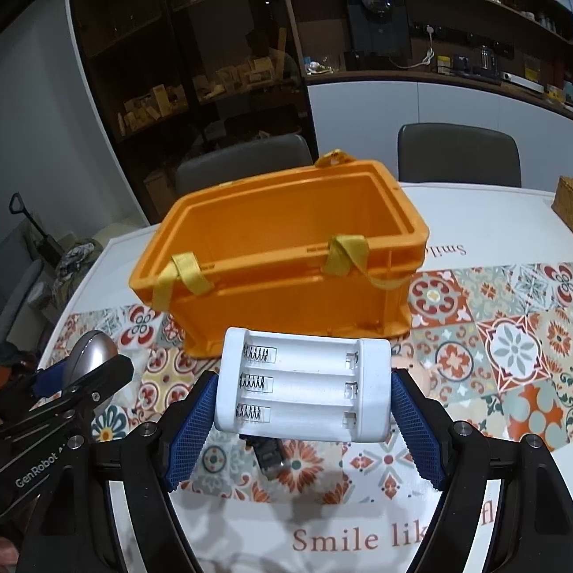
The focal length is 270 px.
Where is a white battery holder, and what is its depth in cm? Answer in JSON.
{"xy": [302, 389], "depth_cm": 11.4}
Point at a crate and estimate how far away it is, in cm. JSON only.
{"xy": [283, 281], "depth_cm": 23.9}
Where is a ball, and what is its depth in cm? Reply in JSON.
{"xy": [91, 357], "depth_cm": 12.7}
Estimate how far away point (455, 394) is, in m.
0.253
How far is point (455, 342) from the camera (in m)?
0.294
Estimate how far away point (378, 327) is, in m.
0.304
